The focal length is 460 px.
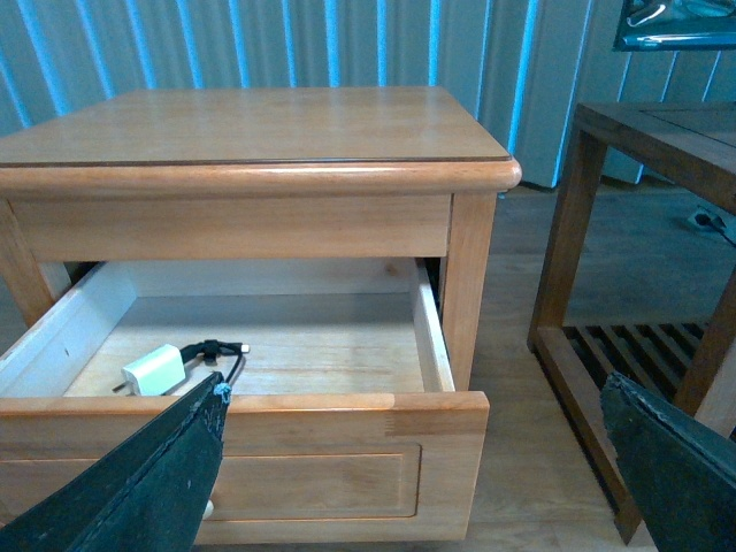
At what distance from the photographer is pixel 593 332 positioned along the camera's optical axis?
2.885ft

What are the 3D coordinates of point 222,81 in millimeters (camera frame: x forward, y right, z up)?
(1395, -448, 615)

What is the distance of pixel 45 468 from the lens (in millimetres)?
291

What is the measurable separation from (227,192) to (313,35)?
118.6 centimetres

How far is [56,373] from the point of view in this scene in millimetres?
411

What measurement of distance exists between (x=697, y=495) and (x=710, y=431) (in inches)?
0.55

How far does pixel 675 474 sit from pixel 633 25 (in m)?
0.51

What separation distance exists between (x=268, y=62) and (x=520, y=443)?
4.128 feet

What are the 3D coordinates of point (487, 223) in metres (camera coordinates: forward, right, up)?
(0.398, 0.103, 0.050)

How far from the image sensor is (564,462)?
27.34 inches

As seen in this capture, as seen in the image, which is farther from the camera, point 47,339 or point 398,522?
point 47,339

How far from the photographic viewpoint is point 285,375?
44.3cm

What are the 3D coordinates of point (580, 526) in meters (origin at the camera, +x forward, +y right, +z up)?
(0.611, 0.285, -0.330)

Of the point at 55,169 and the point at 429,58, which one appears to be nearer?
the point at 55,169

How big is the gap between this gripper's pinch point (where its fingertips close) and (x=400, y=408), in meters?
0.18

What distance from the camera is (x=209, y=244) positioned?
0.41 meters

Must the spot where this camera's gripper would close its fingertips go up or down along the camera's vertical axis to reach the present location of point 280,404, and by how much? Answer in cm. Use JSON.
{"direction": "down", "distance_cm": 5.1}

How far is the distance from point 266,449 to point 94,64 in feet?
4.97

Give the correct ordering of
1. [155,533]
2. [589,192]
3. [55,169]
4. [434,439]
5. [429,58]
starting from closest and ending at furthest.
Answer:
[155,533] < [434,439] < [55,169] < [589,192] < [429,58]

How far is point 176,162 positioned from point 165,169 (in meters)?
0.01

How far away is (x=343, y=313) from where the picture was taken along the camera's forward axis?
1.723 ft

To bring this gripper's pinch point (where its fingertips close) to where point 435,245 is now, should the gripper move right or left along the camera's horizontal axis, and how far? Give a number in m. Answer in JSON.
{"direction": "right", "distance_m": 0.051}

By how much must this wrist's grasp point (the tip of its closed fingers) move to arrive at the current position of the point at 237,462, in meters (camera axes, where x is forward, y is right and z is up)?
(0.191, -0.092, -0.093)

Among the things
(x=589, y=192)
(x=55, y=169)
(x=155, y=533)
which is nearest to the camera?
(x=155, y=533)

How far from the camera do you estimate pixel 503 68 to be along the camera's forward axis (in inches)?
56.37

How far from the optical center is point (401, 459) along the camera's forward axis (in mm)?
293

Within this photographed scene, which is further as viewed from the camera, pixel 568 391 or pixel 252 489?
pixel 568 391
